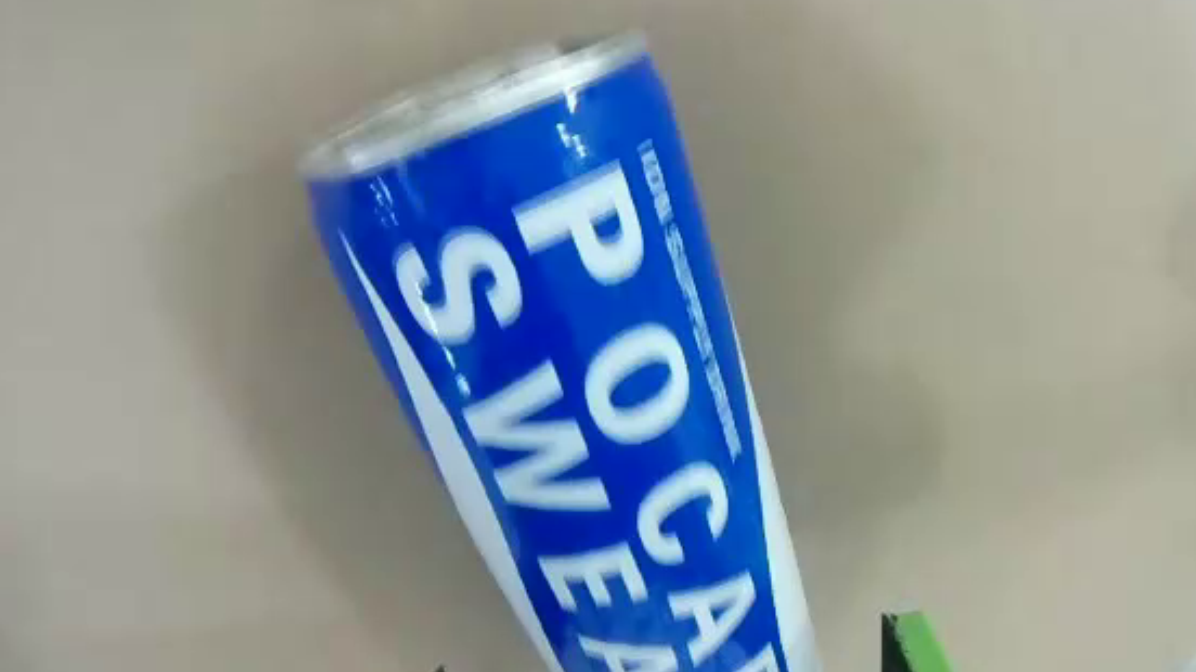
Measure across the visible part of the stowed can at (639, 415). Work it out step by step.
Real size: about 4.5 cm
Edge pixels: (444, 480), (746, 380)
Apparent size = sqrt((746 - 444)^2 + (480 - 380)^2) = 318 px
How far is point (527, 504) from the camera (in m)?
0.105
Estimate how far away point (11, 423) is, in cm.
13.2
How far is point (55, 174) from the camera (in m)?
0.112
